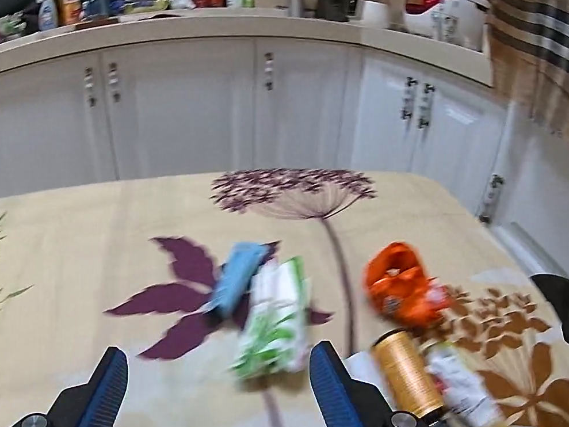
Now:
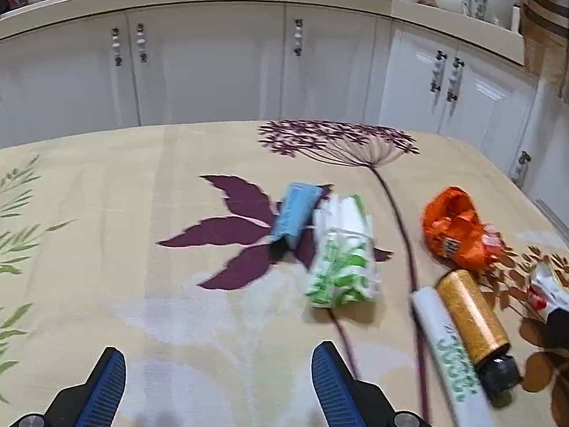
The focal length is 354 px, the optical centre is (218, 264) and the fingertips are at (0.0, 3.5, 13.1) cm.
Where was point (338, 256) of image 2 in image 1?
[266, 328]
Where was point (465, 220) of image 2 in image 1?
[406, 279]
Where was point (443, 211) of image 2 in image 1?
[385, 269]
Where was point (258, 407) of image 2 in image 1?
out of view
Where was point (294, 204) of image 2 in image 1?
[235, 269]
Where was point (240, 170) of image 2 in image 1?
[188, 230]
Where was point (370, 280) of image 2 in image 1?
[297, 351]
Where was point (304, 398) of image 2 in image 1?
out of view
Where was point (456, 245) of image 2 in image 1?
[397, 303]
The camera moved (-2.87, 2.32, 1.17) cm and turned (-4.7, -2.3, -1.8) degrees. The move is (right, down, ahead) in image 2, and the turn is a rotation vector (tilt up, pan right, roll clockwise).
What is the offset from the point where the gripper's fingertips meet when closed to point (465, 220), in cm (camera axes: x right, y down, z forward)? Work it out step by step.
In image 1: (406, 279)
Lens distortion: too large to triangulate
Depth by eye ≈ 17.5 cm
Right of the camera ≈ 15.0 cm
Down from the camera ≈ -2.7 cm
Offset = (right, down, depth) - fingertips = (15.0, -2.7, 17.5) - (0.0, 3.5, 13.1) = (15.0, -6.2, 4.4) cm
Would closing now pinch that exact spot? no
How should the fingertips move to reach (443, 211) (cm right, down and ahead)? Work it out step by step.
In image 1: (385, 269)
Lens distortion: too large to triangulate
Depth by eye ≈ 18.8 cm
Right of the camera ≈ 14.2 cm
Down from the camera ≈ -3.3 cm
Offset = (right, down, depth) - fingertips = (14.2, -3.3, 18.8) - (0.0, 3.5, 13.1) = (14.2, -6.8, 5.7) cm
Would closing now pinch that exact spot? no
